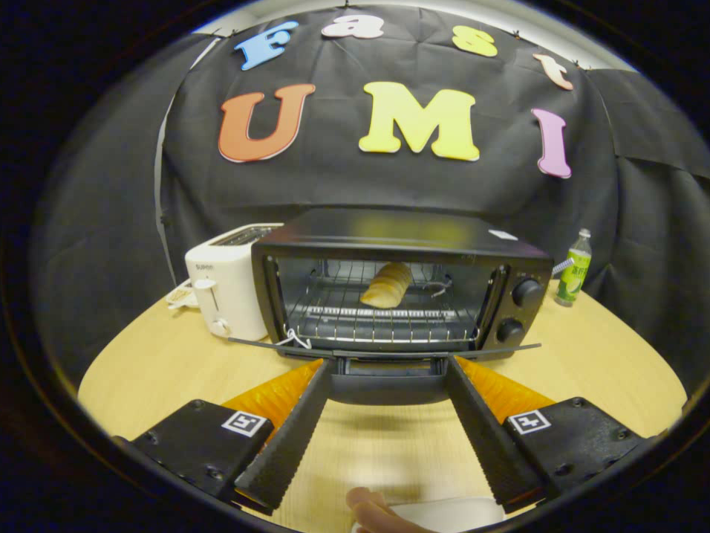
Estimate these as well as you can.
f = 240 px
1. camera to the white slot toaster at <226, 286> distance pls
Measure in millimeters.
283mm
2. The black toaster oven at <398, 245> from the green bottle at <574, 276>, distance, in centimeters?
46.2cm
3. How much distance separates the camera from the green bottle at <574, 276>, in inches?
14.4in
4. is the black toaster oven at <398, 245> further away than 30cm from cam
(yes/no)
no
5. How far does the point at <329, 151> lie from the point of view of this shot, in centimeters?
57.7cm
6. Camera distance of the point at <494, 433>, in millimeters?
56mm
